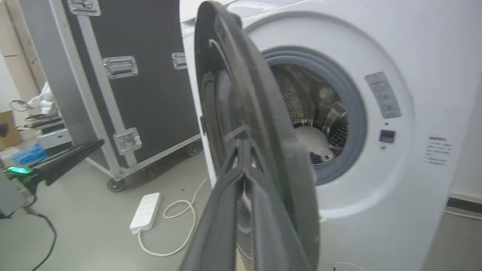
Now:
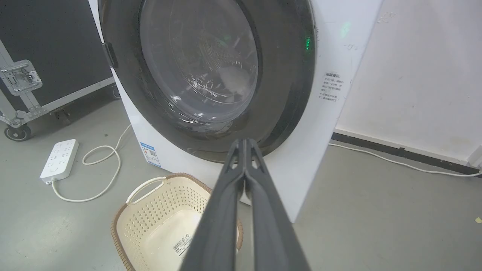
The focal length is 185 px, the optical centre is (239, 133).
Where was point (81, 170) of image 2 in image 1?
[162, 223]
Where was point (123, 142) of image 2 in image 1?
[198, 197]
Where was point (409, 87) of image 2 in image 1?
out of view
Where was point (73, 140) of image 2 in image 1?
[158, 194]
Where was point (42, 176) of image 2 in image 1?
[131, 226]
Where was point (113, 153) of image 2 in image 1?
[189, 207]
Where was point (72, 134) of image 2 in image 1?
[156, 187]
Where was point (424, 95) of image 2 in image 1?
out of view
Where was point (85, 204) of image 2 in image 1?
[165, 258]
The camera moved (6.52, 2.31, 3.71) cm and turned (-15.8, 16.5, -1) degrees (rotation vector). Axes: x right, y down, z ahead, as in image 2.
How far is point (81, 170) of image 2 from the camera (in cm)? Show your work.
Same point in image 1: (162, 223)
Lens distortion: too large to triangulate
Estimated depth: about 76.4 cm
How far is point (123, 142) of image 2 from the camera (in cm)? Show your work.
Same point in image 1: (198, 197)
Lens distortion: small
Without the rotation = (198, 197) rotated by (15.8, -16.5, 1) degrees = (140, 146)
Disparity in x = 140 - 123 = 17 px
Pixels from centre = 140 - 239 = -99 px
Depth = (focal length * move right - pixels from centre * move ahead) / disparity = (185 * 6.52 - (-99) * 3.71) / 17 = (1206.2 - (-367.29)) / 17 = 1573.49 / 17 = 92.6 cm
